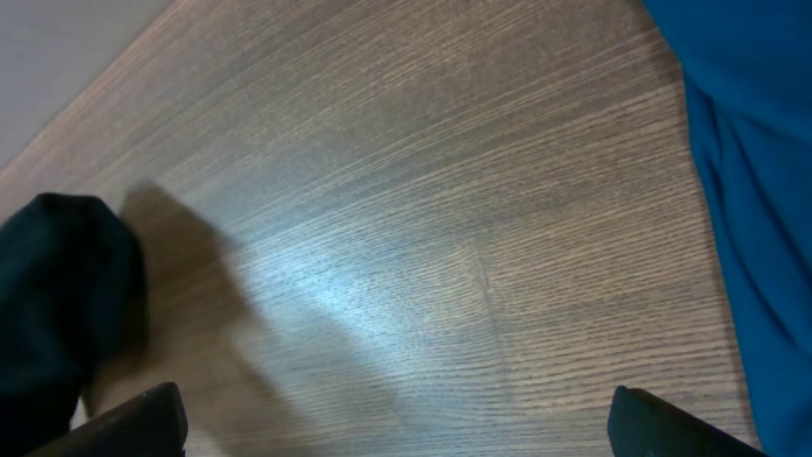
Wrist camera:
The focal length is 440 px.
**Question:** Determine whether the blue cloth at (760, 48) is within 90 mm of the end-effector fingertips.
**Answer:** No.

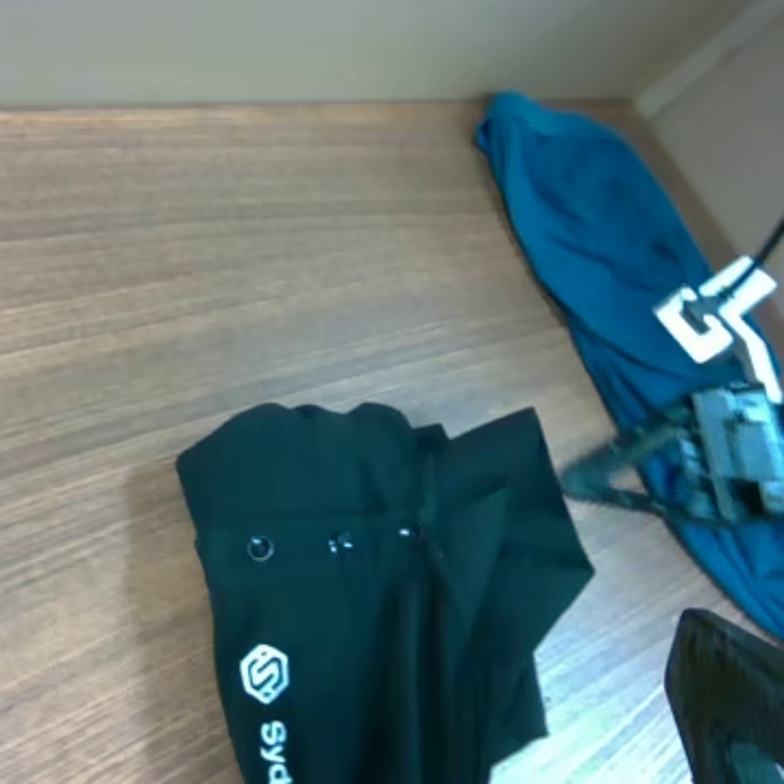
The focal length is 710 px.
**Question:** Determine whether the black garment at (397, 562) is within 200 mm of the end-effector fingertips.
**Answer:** No.

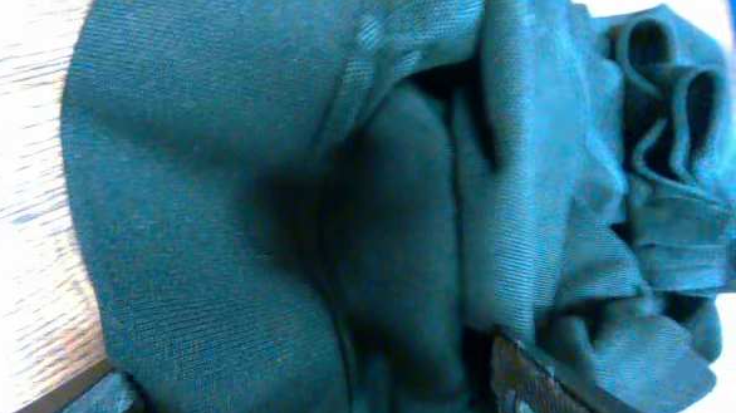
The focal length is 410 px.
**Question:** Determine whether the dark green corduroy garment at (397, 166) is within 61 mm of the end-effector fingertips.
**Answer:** Yes.

